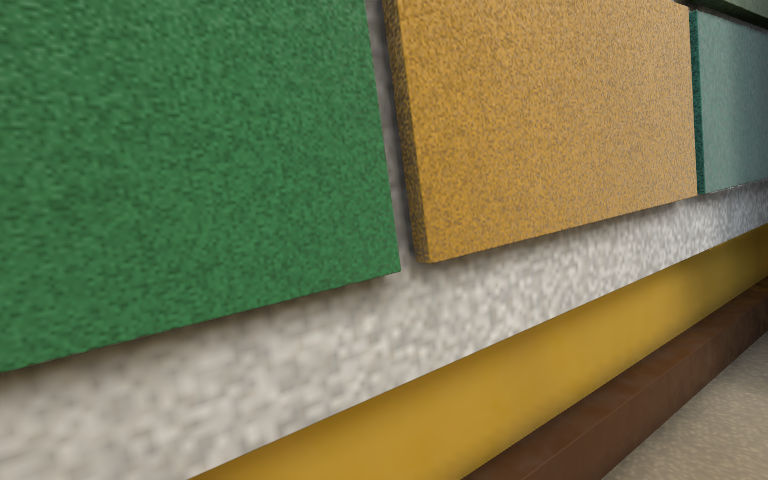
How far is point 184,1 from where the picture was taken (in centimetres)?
21.5

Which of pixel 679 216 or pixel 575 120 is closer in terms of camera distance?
pixel 575 120

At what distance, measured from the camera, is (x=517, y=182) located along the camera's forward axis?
36.5 cm

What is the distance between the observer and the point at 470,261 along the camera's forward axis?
0.378m

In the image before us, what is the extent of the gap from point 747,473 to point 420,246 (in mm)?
619

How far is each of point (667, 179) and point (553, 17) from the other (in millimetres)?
315

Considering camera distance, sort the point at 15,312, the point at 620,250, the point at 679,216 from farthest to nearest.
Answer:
the point at 679,216 → the point at 620,250 → the point at 15,312

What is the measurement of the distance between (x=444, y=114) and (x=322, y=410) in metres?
0.277

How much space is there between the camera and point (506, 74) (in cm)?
35.4

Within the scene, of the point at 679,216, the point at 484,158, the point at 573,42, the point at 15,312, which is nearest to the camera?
the point at 15,312

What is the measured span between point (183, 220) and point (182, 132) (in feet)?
0.176

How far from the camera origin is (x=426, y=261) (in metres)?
0.316

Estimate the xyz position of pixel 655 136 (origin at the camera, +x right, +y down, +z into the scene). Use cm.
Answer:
(38.9, -14.8, 50.7)

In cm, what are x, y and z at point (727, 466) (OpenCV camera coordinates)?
(50.9, 33.6, 52.4)

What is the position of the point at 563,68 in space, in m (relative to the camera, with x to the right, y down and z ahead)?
(0.202, -0.193, 0.399)

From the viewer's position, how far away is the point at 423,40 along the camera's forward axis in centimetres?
30.3

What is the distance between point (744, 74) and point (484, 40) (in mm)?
689

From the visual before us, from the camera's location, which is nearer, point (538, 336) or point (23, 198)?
point (23, 198)

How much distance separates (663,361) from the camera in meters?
0.664

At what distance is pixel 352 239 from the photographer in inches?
10.76

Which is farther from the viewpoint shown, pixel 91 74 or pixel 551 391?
pixel 551 391

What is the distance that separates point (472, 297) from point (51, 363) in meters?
0.339

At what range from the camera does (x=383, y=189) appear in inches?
11.27
